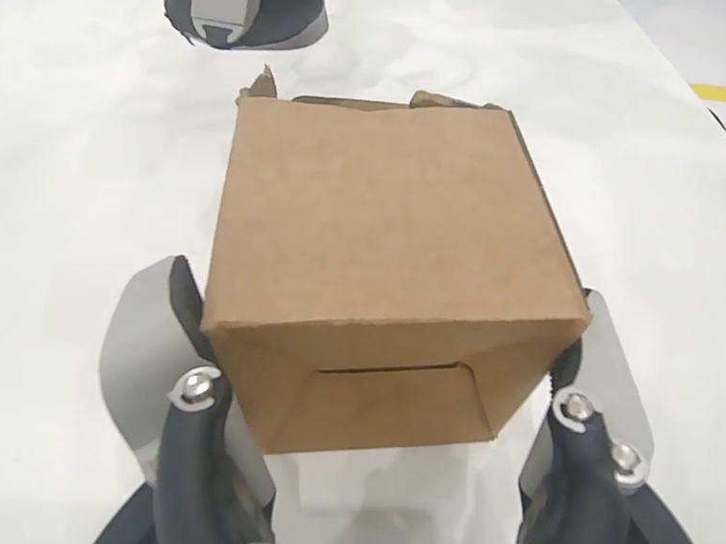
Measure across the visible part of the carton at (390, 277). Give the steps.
True size: about 7.8 cm
Edges: (210, 263), (582, 292)
Size in the image = sqrt((582 - 210)^2 + (292 - 263)^2) = 373 px
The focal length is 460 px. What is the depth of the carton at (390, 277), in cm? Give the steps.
Depth = focal length * true size / size in the image = 460 * 7.8 / 373 = 9.6 cm
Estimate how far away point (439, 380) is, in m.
0.110
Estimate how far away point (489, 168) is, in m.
0.116
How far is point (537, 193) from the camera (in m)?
0.113
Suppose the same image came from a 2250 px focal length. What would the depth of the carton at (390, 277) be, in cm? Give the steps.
Depth = focal length * true size / size in the image = 2250 * 7.8 / 373 = 47.1 cm
